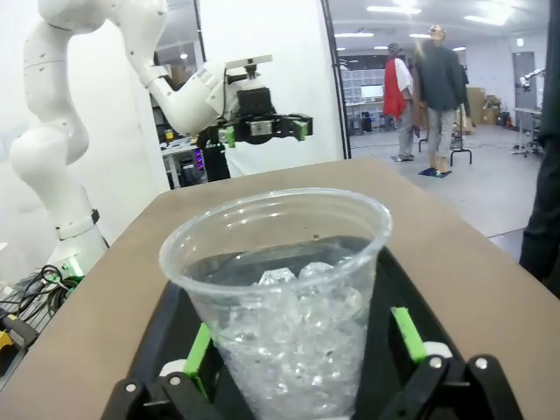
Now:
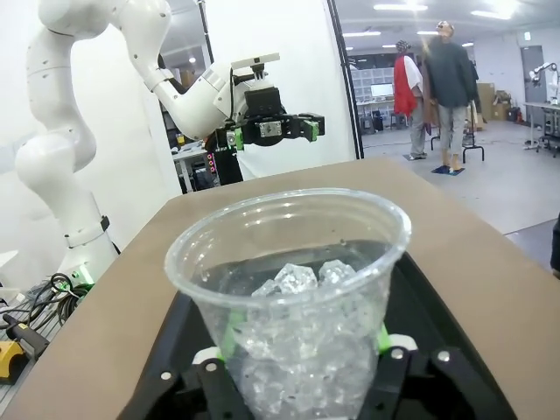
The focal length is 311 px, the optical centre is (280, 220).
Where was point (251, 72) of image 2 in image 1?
[244, 72]
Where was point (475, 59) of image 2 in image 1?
[466, 64]
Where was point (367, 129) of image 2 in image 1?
[355, 129]
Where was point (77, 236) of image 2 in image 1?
[68, 228]
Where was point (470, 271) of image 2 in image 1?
[449, 269]
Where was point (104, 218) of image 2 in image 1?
[94, 211]
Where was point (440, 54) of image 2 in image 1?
[431, 58]
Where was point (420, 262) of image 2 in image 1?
[402, 262]
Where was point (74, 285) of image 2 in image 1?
[64, 277]
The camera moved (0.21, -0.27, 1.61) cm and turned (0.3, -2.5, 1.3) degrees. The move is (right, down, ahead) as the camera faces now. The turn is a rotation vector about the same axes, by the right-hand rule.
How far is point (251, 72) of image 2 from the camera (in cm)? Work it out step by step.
In image 1: (244, 72)
Lens distortion: too large to triangulate
Estimated depth ≈ 46.7 cm
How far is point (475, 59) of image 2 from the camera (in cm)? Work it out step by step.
In image 1: (466, 64)
Lens distortion: too large to triangulate
Estimated depth ≈ 544.1 cm
